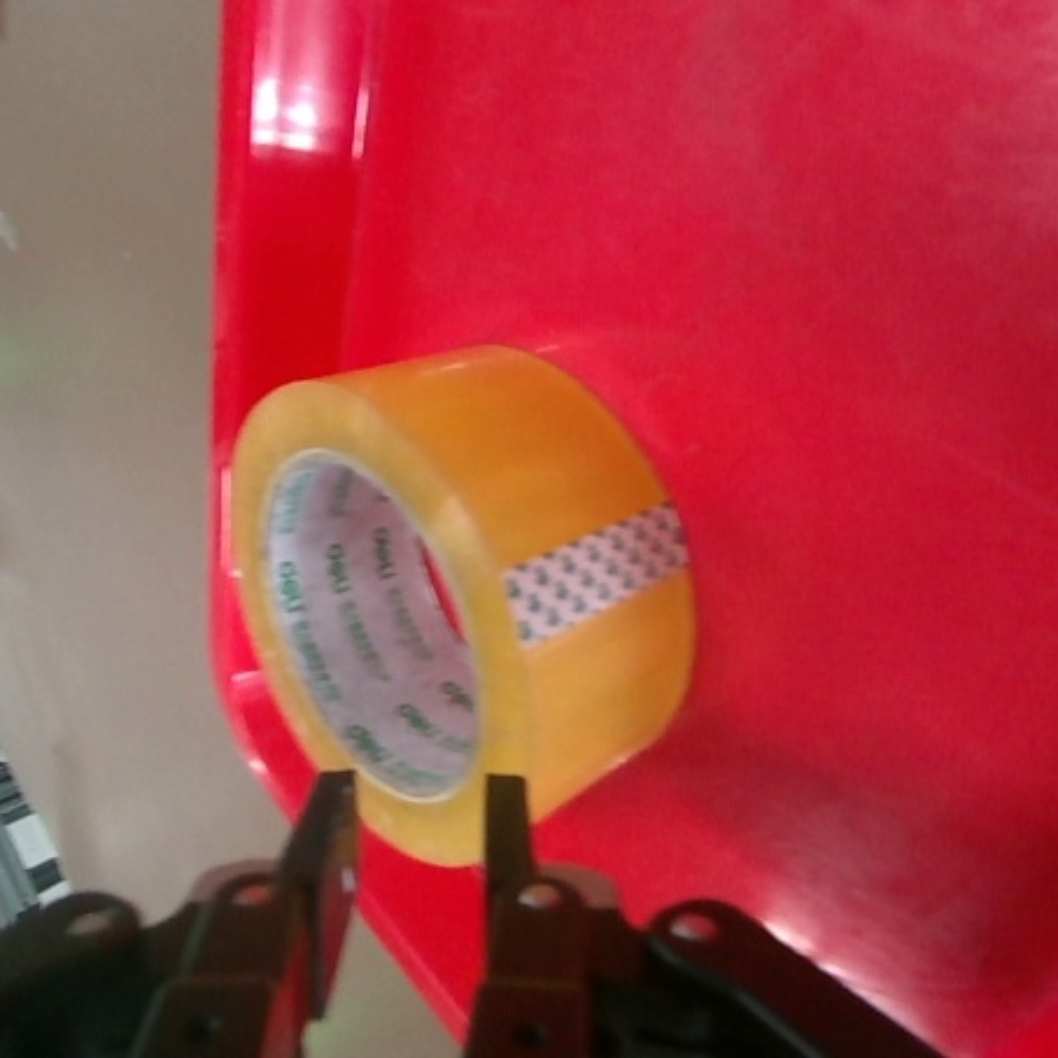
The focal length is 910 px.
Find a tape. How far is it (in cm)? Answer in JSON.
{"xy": [462, 555], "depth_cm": 16.3}
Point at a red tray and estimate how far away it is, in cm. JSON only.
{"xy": [861, 213], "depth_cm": 14.1}
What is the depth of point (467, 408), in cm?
17.9
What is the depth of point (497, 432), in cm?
17.6
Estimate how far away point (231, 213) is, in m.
0.227
